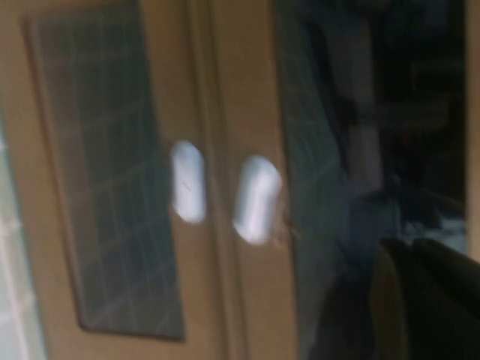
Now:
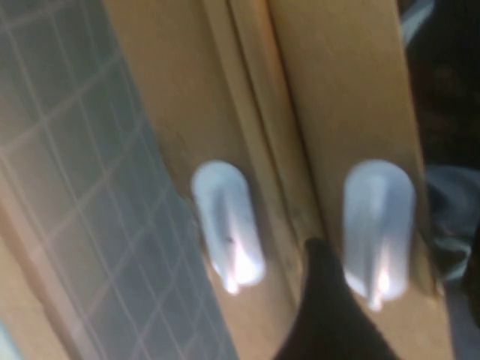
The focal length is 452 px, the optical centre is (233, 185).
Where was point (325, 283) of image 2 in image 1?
on the gripper
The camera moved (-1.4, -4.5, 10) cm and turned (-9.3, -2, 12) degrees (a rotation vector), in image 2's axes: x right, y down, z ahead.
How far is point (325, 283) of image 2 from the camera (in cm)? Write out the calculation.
In image 1: it moves with the camera, so can't triangulate
Depth by eye ≈ 9.0 cm
